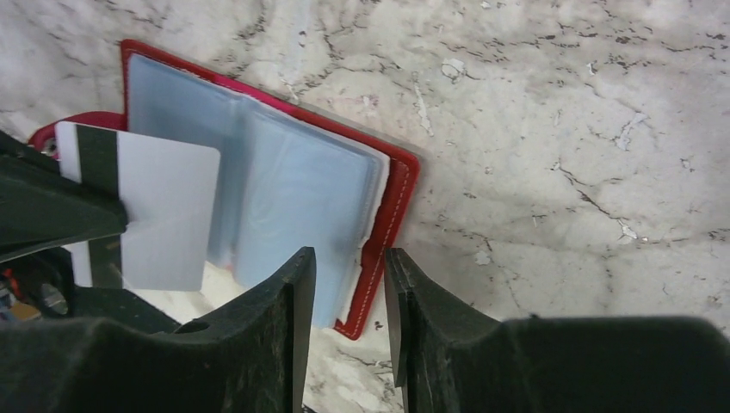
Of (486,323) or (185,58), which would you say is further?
(185,58)

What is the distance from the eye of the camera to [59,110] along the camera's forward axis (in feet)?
0.74

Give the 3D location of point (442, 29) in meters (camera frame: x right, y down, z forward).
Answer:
(0.025, -0.061, 0.125)

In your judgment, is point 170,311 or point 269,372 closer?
point 269,372

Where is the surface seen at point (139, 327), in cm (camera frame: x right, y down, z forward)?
(-17.8, 9.2, 28.7)

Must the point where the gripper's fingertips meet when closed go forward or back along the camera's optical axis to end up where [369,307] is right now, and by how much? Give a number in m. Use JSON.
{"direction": "forward", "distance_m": 0.028}

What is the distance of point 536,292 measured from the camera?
146mm

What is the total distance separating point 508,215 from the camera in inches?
5.49

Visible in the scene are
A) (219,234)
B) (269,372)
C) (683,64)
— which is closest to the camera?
(269,372)

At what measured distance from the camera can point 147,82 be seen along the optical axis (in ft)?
0.58

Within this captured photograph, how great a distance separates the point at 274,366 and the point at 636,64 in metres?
0.13

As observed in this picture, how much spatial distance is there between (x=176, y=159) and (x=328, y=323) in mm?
102

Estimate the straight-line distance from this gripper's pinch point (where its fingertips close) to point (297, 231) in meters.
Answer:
0.03

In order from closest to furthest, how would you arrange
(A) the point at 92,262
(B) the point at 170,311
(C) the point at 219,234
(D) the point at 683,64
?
1. (D) the point at 683,64
2. (A) the point at 92,262
3. (C) the point at 219,234
4. (B) the point at 170,311

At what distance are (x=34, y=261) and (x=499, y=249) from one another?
1.189ft

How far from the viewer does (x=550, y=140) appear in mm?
125

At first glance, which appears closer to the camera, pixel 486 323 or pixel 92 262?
pixel 486 323

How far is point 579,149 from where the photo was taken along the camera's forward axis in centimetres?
12.2

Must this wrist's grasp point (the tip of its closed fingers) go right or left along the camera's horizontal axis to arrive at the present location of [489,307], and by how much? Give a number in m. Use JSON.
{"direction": "right", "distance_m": 0.058}

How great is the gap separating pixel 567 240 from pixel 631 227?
0.02m

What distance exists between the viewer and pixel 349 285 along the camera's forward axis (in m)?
0.17

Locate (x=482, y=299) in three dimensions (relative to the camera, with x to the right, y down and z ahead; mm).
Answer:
(48, 38, 157)

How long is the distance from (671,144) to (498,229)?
2.31 inches

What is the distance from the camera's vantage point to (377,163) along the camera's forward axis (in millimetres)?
141

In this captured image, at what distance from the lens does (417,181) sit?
0.15 metres

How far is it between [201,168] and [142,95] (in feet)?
0.21

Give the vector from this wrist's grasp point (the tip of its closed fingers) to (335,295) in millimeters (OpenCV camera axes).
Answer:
(-8, 22, 26)
